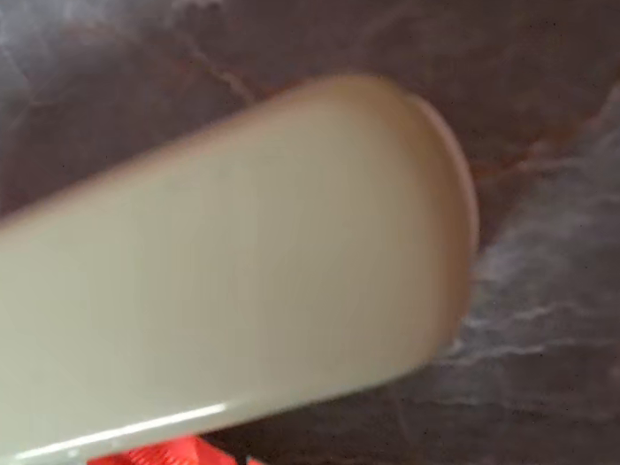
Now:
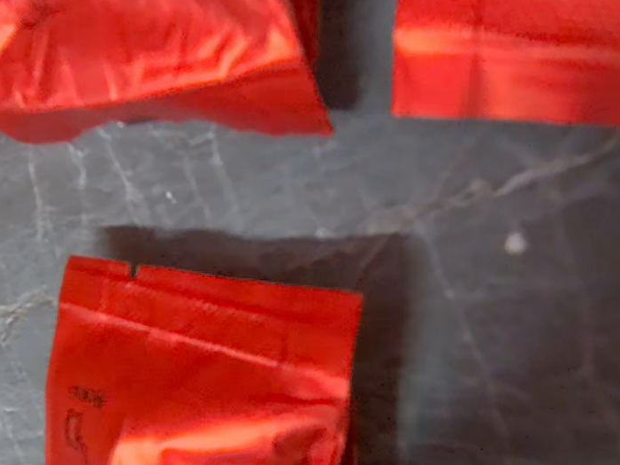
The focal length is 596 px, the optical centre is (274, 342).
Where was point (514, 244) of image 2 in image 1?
out of view
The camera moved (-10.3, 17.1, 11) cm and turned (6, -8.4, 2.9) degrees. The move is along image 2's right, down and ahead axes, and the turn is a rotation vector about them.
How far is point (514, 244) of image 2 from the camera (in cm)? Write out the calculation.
In image 1: out of view, so can't triangulate
Estimated depth ~ 7.6 cm
